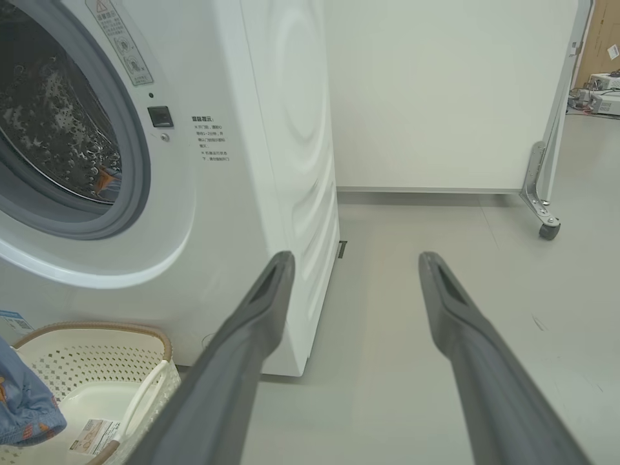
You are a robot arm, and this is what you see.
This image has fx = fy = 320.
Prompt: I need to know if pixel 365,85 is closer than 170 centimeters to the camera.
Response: yes

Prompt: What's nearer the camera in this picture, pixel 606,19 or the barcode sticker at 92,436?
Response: barcode sticker at 92,436

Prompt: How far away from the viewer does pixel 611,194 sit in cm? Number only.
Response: 98.1

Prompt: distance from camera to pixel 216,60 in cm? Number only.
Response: 28.3

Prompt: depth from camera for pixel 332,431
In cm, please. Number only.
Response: 49.8

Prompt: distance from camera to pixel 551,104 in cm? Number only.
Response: 79.3

